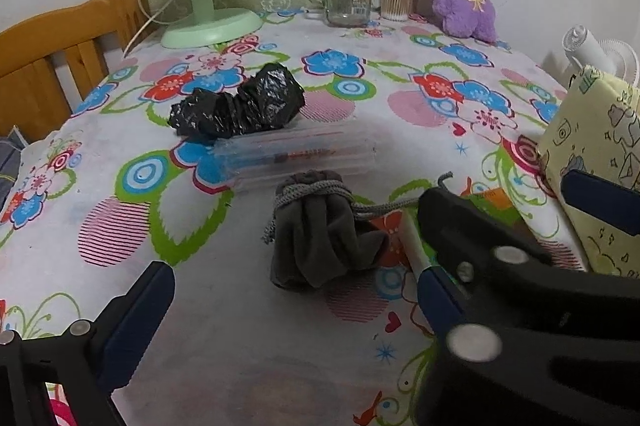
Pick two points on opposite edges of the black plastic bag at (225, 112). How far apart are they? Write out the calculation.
True size ≈ 10.1 cm
Endpoints: (176, 129), (301, 86)
Size in the image = sqrt((301 - 176)^2 + (129 - 86)^2) = 132 px
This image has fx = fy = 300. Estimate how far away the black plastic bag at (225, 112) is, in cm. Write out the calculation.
Distance from the camera = focal length * true size / size in the image = 300 * 10.1 / 132 = 23.0 cm
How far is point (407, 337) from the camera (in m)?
0.122
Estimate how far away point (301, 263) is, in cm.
12.3
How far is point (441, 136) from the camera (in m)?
0.229
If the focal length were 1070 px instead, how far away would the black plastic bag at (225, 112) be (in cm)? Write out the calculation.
Distance from the camera = focal length * true size / size in the image = 1070 * 10.1 / 132 = 81.9 cm
